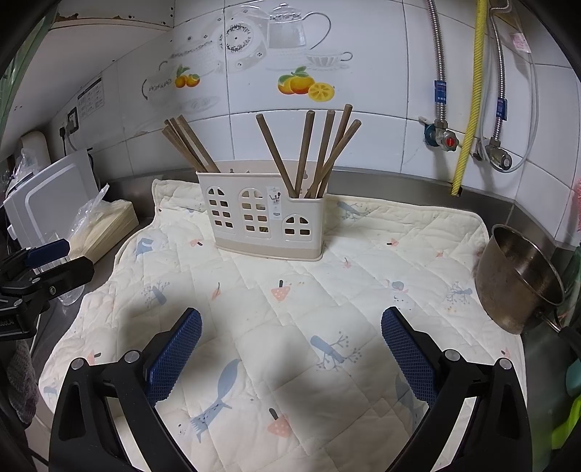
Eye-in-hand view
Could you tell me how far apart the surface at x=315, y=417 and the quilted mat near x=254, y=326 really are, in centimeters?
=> 13.1 cm
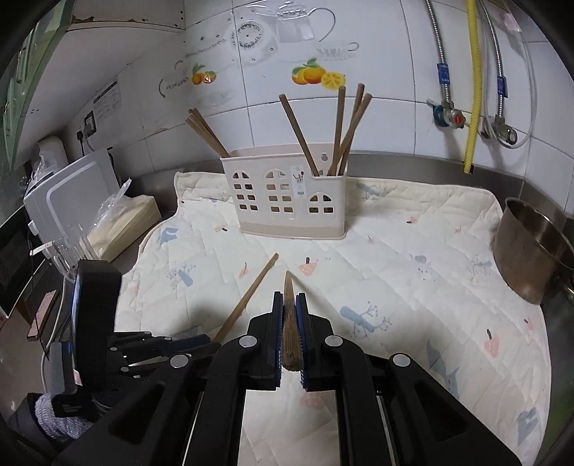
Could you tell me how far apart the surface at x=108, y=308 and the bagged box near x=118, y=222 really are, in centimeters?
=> 46.1 cm
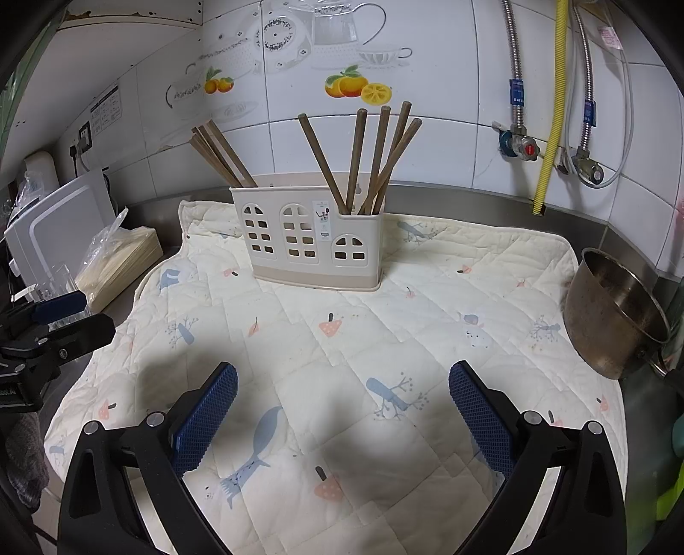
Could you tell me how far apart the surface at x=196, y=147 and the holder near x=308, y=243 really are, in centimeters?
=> 19.2 cm
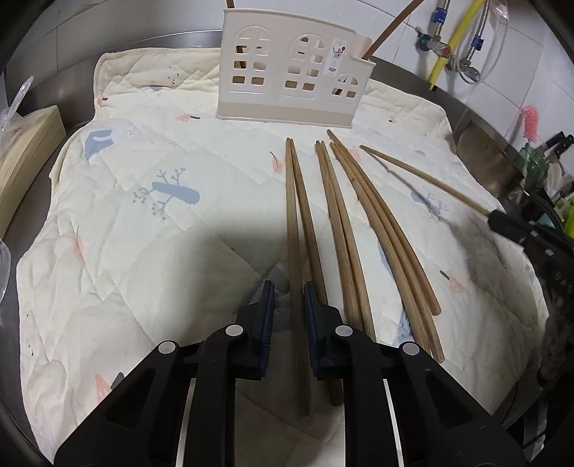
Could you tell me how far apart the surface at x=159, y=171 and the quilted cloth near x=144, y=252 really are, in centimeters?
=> 8.3 cm
